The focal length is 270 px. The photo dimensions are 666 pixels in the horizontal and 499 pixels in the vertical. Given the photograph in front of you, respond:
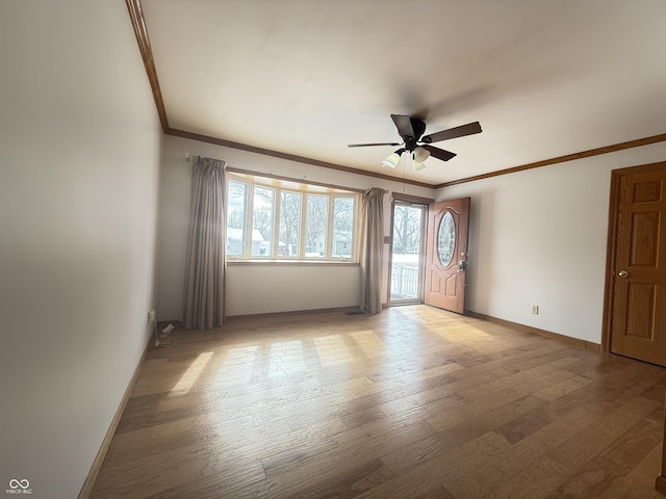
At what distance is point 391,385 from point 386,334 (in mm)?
1311

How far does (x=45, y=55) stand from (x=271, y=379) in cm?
225

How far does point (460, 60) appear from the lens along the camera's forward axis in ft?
6.17

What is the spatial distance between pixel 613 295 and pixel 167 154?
5694 millimetres

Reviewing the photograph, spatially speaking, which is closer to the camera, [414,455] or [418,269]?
[414,455]

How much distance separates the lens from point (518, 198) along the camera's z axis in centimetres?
411

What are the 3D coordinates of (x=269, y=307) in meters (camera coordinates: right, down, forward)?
(-0.97, 0.87, 4.01)

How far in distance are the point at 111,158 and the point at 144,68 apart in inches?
44.2

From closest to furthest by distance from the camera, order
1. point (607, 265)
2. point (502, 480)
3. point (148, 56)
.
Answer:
point (502, 480) → point (148, 56) → point (607, 265)

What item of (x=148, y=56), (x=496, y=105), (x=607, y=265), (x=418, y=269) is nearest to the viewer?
(x=148, y=56)

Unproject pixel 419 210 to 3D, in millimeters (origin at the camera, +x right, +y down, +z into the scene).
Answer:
(1840, -826, 5621)

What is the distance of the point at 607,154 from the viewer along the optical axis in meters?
3.24

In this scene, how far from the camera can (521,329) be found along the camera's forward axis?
3.99 metres

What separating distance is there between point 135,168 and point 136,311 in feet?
3.64

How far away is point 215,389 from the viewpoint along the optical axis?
208cm

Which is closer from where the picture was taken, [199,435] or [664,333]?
[199,435]

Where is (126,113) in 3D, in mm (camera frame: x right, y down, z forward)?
(-1256, -826, 1614)

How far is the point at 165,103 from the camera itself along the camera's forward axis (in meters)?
2.69

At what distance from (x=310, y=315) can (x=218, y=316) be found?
1382mm

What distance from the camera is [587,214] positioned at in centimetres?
338

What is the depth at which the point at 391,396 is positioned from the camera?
206 cm

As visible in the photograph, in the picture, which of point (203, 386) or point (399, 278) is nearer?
point (203, 386)

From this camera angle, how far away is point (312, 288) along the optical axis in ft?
14.2
